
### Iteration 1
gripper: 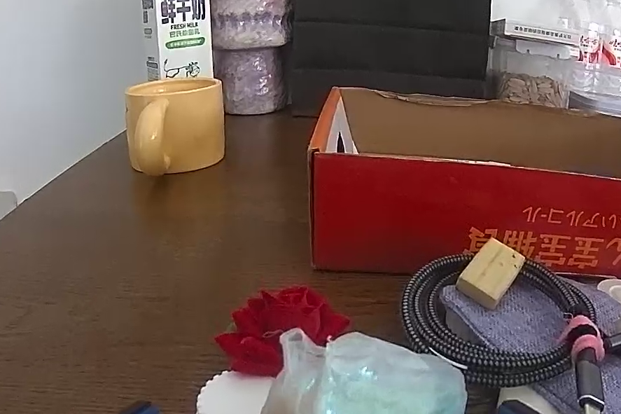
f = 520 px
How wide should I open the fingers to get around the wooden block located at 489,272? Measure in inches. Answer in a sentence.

I'd put it at 0.9 in.


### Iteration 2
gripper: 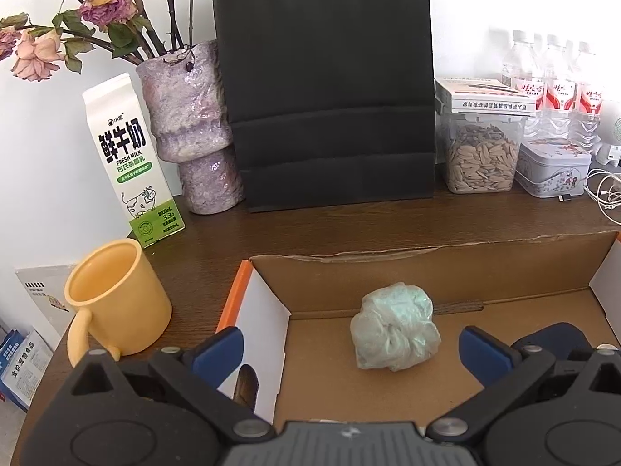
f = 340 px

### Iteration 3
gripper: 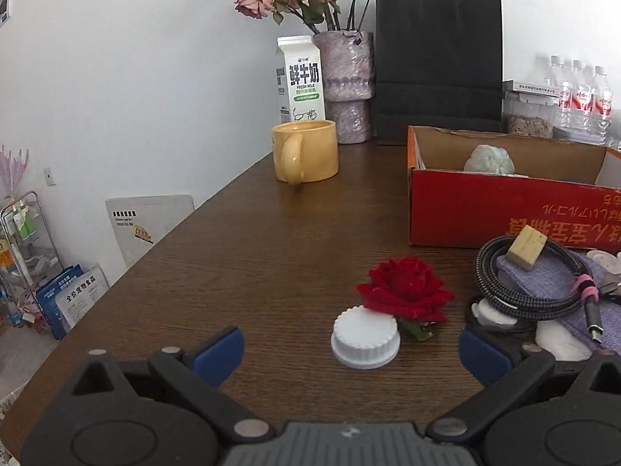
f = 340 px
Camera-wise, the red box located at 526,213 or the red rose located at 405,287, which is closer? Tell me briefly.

The red rose, by the look of it.

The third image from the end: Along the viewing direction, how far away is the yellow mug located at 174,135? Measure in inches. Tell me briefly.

Approximately 17.4 in.

